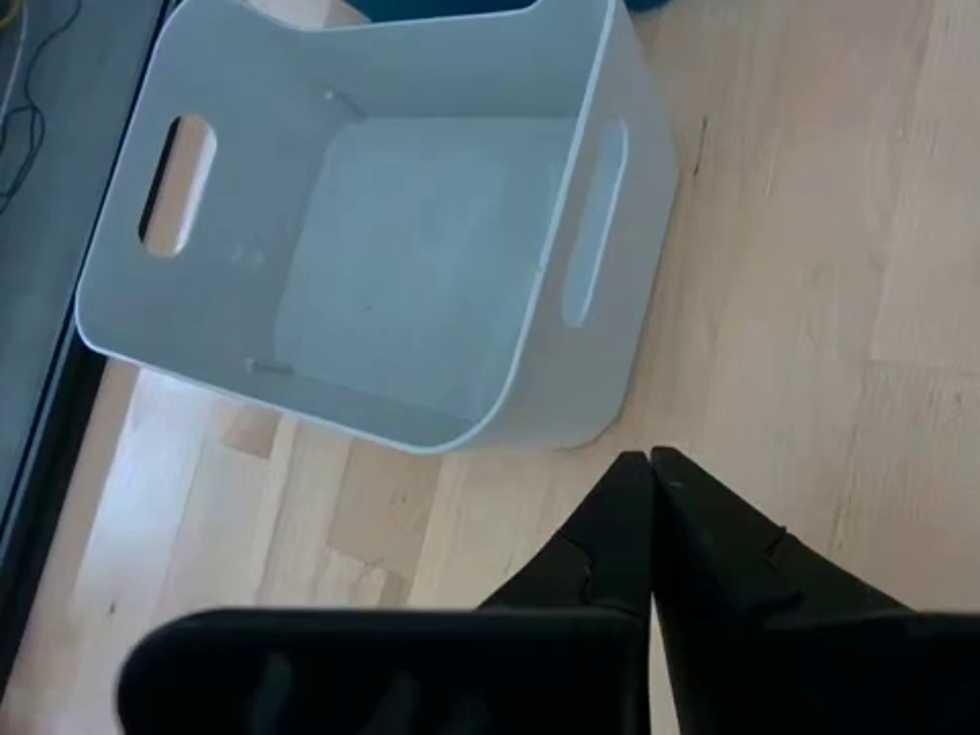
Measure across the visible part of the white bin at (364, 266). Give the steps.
Real size ≈ 21.0 cm
Edge pixels: (99, 226), (666, 226)
Size in the image = 666 − 99 = 567 px
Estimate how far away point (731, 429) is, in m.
0.210
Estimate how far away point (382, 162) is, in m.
0.295
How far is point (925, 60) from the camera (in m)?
0.206
